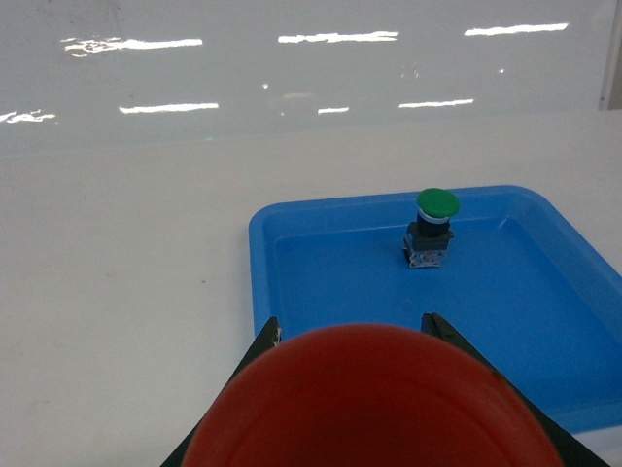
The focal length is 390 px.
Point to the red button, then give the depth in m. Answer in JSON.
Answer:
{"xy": [374, 409], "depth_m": 0.068}

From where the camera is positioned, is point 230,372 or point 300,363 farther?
point 230,372

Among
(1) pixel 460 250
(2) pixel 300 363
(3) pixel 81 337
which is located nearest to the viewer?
(2) pixel 300 363

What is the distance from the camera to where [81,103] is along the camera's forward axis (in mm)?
537

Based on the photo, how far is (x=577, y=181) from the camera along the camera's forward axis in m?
0.524

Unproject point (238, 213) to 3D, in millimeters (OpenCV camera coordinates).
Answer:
(-92, -36, 453)

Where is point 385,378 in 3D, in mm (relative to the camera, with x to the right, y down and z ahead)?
(12, 25, 72)

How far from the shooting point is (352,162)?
544mm

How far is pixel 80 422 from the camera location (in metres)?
0.281

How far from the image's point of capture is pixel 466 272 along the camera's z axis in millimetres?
390

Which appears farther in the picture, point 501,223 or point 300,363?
point 501,223

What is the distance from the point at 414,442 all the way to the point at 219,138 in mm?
584

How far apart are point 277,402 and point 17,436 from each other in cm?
30.2

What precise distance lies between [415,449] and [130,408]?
0.287 meters

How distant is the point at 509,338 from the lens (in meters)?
0.336

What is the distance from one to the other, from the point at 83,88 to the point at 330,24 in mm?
354

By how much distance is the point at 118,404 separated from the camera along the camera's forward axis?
29.1 centimetres

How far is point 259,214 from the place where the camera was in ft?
1.315
